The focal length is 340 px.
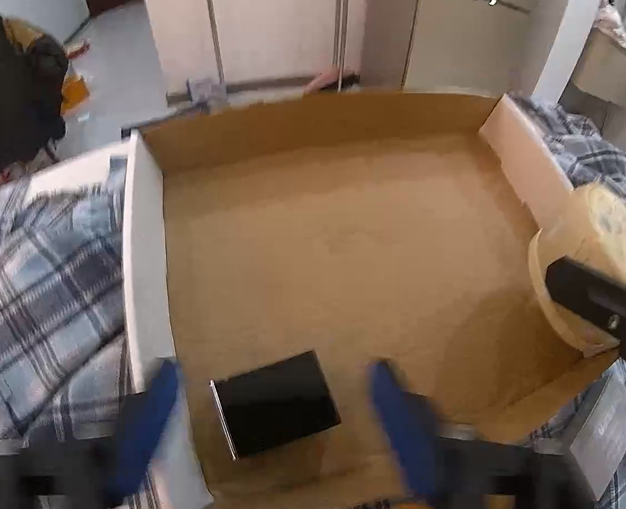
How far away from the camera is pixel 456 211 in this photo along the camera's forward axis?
194 mm

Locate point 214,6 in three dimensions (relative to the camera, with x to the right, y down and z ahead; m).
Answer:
(-0.365, -1.021, 1.078)

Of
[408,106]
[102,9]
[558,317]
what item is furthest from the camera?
[102,9]

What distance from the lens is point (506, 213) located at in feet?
0.654

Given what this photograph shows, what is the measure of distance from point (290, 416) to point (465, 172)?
18.7cm

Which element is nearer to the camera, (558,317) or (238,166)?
(558,317)

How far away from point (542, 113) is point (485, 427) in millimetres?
337

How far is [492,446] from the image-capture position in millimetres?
69

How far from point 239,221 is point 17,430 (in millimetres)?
163

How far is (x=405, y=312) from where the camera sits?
16.2 centimetres

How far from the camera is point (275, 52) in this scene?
1337mm

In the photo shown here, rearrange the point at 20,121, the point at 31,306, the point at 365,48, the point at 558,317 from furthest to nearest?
the point at 365,48
the point at 20,121
the point at 31,306
the point at 558,317

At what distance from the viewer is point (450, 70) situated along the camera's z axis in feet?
3.531

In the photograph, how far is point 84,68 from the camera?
1780 millimetres

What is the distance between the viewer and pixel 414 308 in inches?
6.45

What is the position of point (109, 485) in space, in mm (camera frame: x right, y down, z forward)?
(-45, 52, 53)

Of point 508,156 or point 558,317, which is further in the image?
point 508,156

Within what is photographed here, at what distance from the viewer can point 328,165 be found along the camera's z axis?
0.651 ft

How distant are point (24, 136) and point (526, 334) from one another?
138.2cm

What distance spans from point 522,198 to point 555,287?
0.114 metres

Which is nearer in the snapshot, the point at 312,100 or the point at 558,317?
the point at 558,317

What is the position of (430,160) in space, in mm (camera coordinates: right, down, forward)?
(79, -62, 211)

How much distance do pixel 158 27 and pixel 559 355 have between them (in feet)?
5.234
